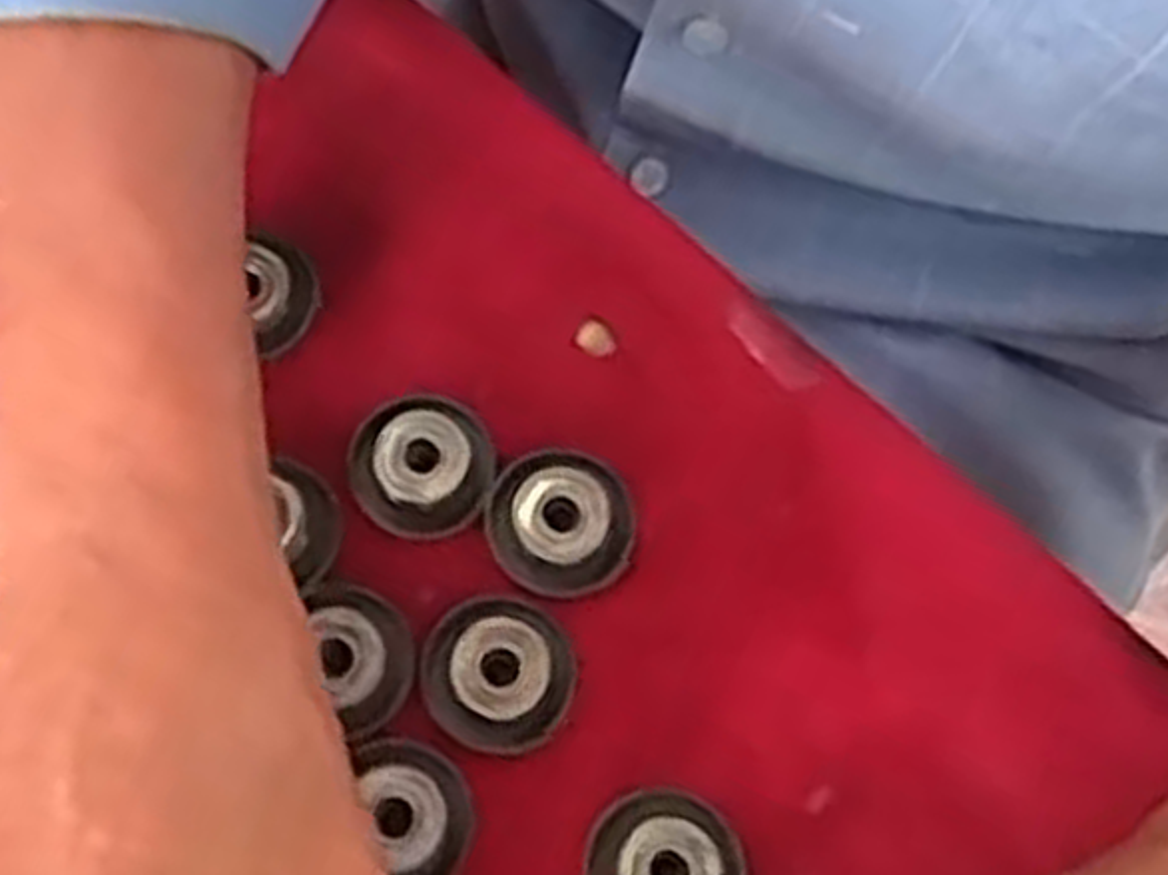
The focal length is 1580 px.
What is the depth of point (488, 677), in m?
0.337
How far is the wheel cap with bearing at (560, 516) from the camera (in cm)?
35.6
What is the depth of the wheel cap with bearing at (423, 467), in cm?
36.2
